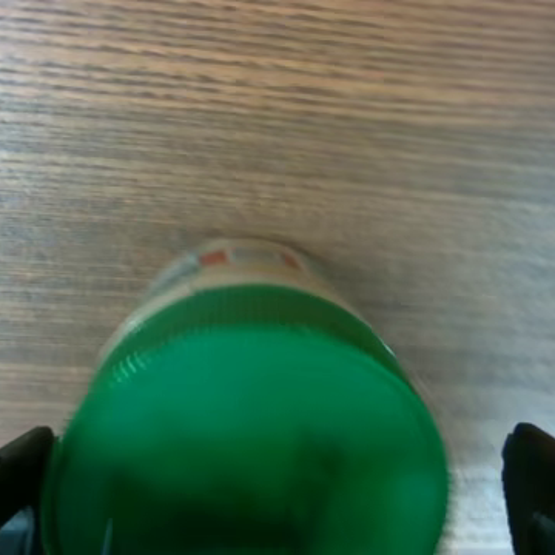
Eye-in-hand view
How distant is the green lid at (248, 446) from the gripper fingertips?
A. 2.4 centimeters
B. 4.3 centimeters
A
